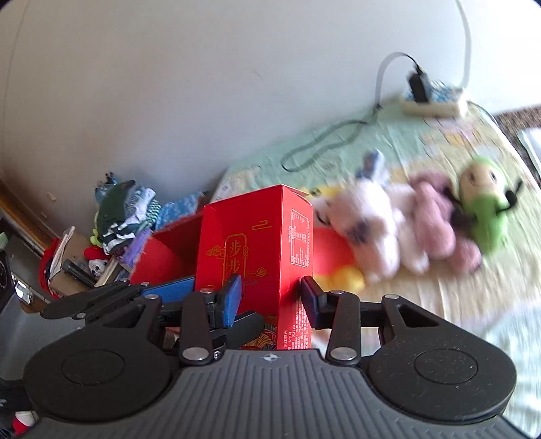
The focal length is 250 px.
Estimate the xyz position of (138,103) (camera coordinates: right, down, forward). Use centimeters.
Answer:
(-46.4, -40.4, 72.7)

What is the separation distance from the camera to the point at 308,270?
152 millimetres

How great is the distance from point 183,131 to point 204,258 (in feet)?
2.491

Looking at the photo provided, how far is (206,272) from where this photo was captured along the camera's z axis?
0.158 metres

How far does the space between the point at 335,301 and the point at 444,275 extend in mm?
264

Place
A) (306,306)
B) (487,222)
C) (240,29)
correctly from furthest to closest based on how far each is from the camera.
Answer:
(240,29)
(487,222)
(306,306)

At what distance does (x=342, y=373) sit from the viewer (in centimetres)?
4.9

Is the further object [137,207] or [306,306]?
[137,207]

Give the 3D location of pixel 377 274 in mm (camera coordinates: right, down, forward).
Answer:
(121, 64, 268)

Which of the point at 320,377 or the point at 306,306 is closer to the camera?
the point at 320,377

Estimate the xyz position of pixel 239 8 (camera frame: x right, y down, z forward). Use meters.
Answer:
(-0.081, -0.531, 0.464)

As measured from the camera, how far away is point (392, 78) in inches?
20.99

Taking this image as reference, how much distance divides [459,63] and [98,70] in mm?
1141

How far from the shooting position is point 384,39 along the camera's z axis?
0.457 meters

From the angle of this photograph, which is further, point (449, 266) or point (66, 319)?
point (449, 266)

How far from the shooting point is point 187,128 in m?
0.783

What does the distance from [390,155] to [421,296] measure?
0.306 metres

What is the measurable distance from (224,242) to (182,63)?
687mm

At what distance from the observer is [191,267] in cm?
58.7

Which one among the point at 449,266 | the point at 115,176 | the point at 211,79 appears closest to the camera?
the point at 449,266

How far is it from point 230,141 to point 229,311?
77.2 cm

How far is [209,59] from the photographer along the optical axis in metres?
0.587

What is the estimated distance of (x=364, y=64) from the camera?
0.524 m
